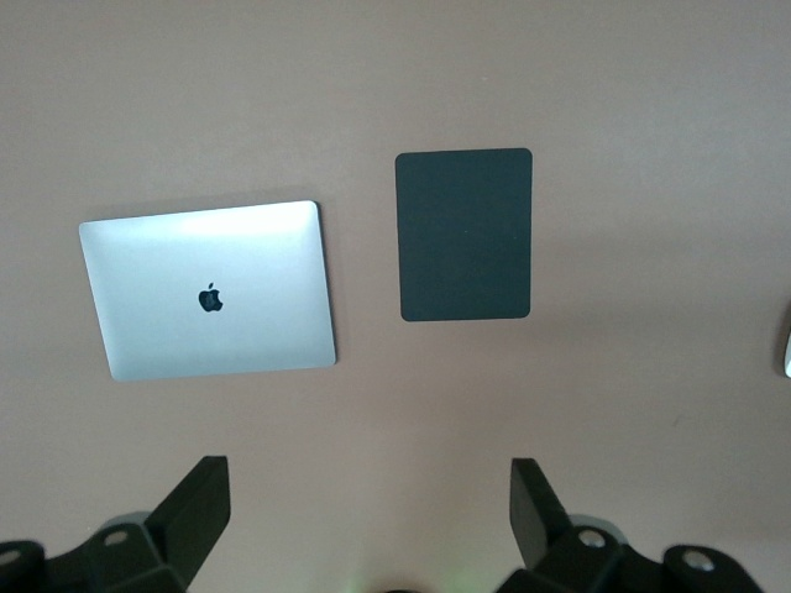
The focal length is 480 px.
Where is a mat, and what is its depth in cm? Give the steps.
Pixel: (466, 236)
Opposite edges: (463, 151), (469, 319)
Size in pixels = √((469 − 463)² + (319 − 151)²) = 168 px
True size ≈ 20.7 cm
Depth = focal length × true size ÷ size in pixels = 480 × 20.7 ÷ 168 = 59.1 cm
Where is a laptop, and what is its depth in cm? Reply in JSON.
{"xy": [210, 290], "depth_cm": 61.1}
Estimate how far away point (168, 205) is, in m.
0.598
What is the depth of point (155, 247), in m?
0.602
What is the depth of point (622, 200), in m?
0.582
